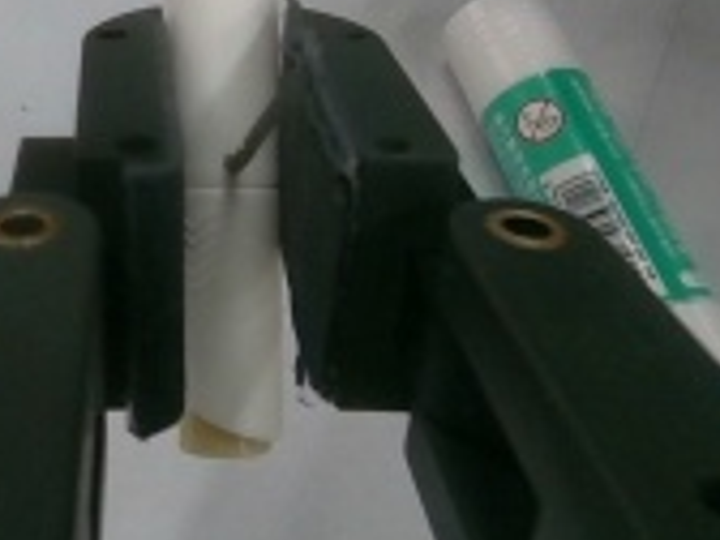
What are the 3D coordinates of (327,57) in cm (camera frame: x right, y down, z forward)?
(-0.4, -2.4, 10.4)

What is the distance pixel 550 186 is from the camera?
8.02 inches

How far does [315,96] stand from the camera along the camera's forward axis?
0.098 m

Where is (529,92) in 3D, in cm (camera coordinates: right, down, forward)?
(3.5, -3.9, 21.0)

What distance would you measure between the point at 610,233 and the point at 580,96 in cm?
3.3

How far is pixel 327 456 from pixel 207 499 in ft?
0.080

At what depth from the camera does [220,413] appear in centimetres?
11.0

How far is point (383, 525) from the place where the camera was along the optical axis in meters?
0.179

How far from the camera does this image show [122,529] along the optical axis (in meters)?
0.164

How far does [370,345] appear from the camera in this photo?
93 millimetres

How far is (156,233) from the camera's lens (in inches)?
3.28

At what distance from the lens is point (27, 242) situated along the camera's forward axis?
0.241ft

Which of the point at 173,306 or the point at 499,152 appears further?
the point at 499,152

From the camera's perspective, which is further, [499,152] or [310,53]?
[499,152]

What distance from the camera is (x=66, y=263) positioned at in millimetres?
72

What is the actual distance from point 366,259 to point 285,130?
0.084 feet

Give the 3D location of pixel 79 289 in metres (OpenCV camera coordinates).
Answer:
(-0.022, 0.002, 0.070)

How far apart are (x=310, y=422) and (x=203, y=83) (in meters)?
0.091

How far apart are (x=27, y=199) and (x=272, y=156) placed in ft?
0.127
